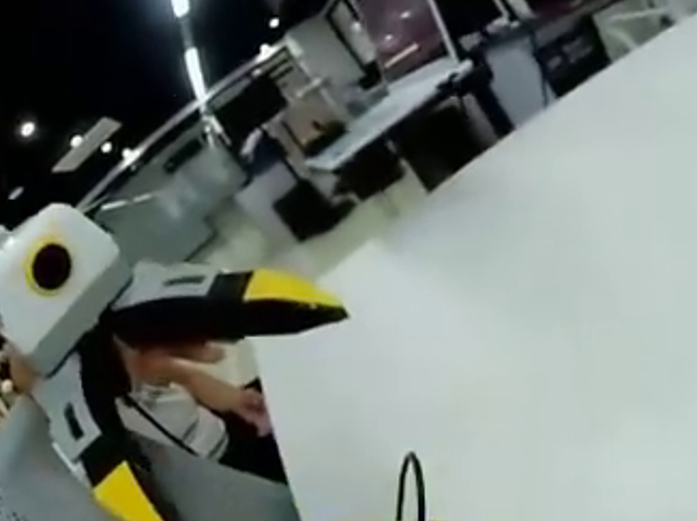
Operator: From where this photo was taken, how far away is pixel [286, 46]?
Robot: 5147mm from the camera.
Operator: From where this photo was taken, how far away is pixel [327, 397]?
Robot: 336mm from the camera.
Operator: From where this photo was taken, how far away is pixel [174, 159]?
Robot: 5127mm from the camera.
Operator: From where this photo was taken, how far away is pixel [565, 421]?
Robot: 188mm from the camera.
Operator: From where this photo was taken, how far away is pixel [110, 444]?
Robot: 156mm from the camera.
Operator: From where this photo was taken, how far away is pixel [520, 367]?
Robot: 237mm from the camera.
